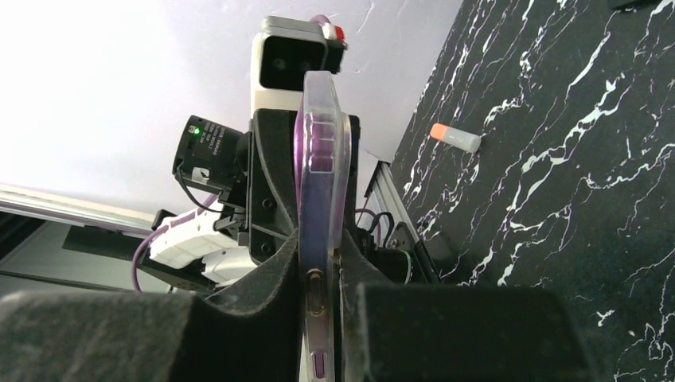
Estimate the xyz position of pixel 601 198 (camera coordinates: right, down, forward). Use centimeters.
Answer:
(20.8, 0.3, 27.0)

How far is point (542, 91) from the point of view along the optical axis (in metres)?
0.36

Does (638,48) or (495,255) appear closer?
(638,48)

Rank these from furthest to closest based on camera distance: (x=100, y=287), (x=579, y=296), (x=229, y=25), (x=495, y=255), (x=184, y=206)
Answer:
(x=100, y=287) > (x=184, y=206) > (x=229, y=25) > (x=495, y=255) > (x=579, y=296)

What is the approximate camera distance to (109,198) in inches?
30.01

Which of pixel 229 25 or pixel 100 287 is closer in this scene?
pixel 229 25

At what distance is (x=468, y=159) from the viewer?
1.507ft

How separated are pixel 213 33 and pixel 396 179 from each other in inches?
17.00

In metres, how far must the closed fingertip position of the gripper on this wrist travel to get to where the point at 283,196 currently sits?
0.06

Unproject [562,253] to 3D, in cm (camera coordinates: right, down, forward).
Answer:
(19.1, 5.0, 29.2)

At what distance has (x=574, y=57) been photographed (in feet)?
1.08

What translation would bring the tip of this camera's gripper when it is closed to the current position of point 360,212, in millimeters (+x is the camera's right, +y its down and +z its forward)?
(60, 26, 677)

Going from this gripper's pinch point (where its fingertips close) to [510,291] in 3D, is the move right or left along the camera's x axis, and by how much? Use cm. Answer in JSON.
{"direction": "right", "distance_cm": 2.5}

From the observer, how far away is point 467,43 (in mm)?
540

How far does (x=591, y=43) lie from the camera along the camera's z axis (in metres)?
0.31

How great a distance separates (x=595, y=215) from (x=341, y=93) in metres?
0.51

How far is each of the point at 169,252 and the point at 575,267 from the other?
466 millimetres

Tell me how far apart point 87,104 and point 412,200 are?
0.64 m

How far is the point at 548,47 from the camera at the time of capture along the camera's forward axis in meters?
0.37

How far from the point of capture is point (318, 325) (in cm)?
11.0

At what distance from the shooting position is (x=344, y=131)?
0.10m

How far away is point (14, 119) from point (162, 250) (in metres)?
0.49

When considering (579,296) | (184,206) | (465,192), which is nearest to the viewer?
(579,296)

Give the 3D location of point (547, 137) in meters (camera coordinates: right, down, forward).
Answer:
(0.207, -0.057, 0.339)

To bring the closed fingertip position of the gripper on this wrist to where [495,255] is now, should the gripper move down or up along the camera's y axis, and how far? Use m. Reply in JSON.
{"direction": "down", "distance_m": 0.047}

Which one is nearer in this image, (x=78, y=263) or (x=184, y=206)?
(x=184, y=206)

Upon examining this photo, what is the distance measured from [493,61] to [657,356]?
37.1 centimetres
